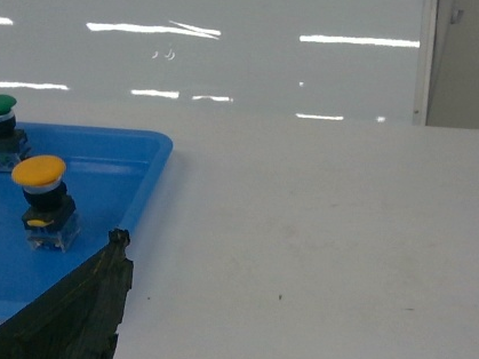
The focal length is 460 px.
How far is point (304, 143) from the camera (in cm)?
58.0
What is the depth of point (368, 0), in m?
0.641
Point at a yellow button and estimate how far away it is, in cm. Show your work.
Location: (41, 169)
Opposite edges: (13, 170), (64, 170)
Size in the image = 64 − 13 = 51 px
Actual size ≈ 3.8 cm
Distance from the camera = focal length × actual size ÷ size in the image = 460 × 3.8 ÷ 51 = 34.3 cm
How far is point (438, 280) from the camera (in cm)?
38.9
